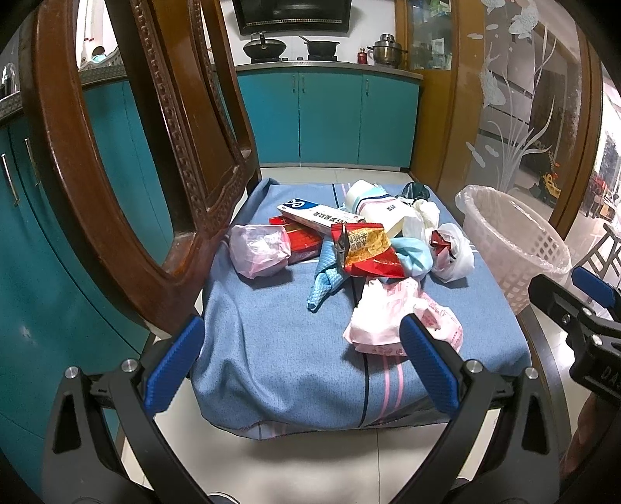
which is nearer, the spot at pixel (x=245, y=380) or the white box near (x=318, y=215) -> Pretty sure it's the spot at pixel (x=245, y=380).
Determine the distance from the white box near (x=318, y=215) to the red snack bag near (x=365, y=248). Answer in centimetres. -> About 8.8 centimetres, straight-line.
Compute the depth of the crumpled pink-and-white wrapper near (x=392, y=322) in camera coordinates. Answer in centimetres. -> Looks like 18.8 centimetres.
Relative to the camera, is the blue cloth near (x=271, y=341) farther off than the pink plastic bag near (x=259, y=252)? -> no
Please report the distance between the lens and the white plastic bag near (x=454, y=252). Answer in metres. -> I'd estimate 0.255 metres.
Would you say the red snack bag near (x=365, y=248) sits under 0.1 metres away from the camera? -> no
